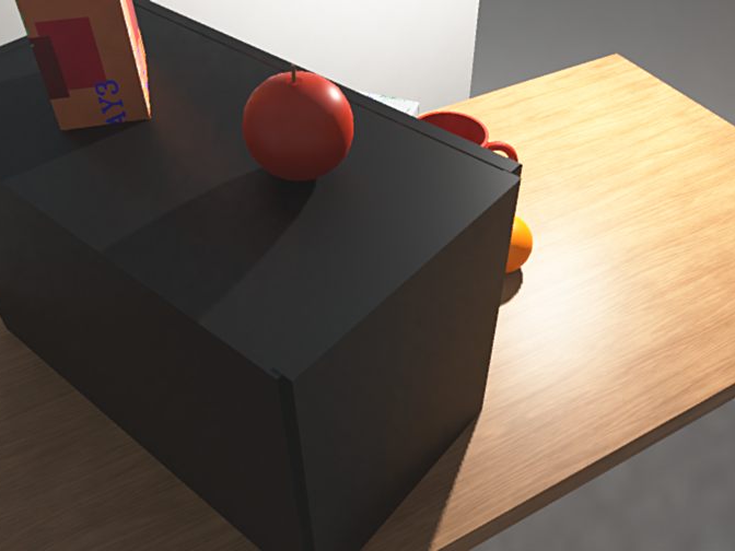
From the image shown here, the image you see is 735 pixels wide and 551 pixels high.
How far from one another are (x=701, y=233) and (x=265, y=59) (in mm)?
507

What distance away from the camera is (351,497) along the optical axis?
476 millimetres

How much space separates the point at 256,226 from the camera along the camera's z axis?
1.392ft

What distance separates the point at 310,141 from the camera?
0.415 m

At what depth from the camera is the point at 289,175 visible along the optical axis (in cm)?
43.3

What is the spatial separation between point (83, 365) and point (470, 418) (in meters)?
0.313

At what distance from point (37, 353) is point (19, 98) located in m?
0.248

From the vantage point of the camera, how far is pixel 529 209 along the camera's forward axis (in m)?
0.818

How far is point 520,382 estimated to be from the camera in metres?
0.647

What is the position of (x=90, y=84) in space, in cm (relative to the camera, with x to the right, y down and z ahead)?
(-17.8, -12.3, 47.8)

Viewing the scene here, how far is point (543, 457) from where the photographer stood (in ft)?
1.945

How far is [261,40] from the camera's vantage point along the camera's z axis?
1188 mm

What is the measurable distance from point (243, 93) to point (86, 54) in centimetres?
10.8

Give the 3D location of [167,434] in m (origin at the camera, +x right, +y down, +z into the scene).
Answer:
(-0.143, 0.114, 0.531)

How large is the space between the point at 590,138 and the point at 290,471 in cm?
66.6

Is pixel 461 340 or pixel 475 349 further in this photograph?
pixel 475 349

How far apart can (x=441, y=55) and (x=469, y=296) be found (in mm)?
1007

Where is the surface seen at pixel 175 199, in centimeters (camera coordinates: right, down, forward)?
(-11.5, -4.5, 44.3)

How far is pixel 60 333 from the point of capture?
1.878ft
